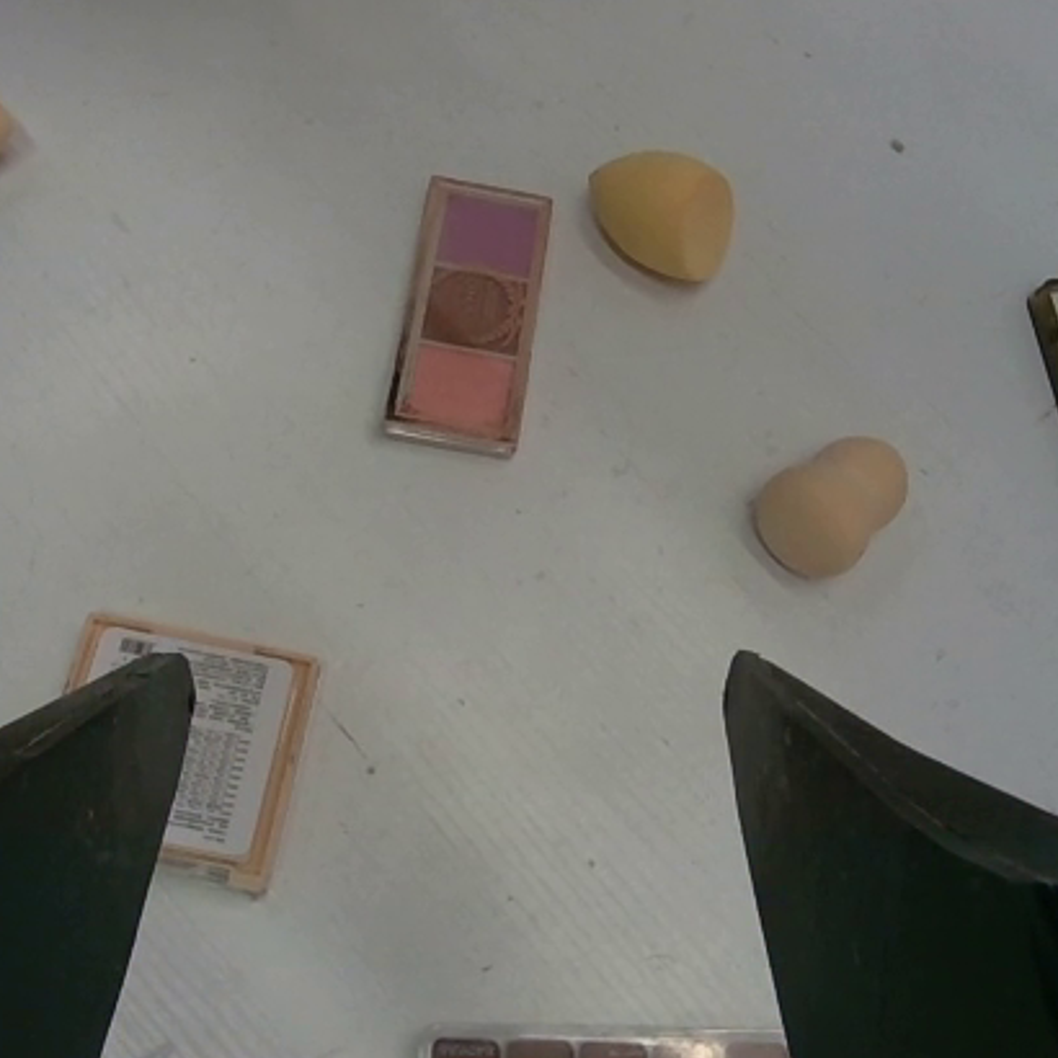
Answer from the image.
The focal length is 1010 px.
Any idea how wide the pink palette at (465, 341) is, in cm? Just the number.
Answer:
4.4
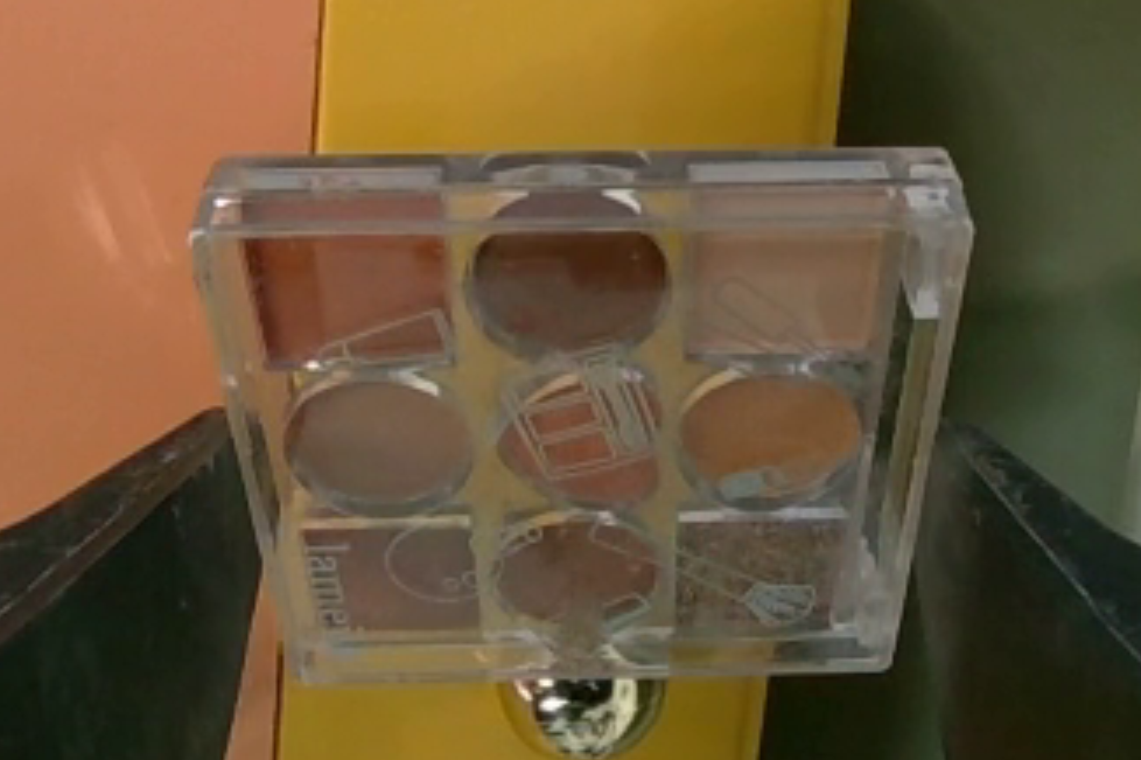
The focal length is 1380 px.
Any idea how wide the nine-pan palette at (586, 415) is, in cm? Just the number.
Answer:
6.5
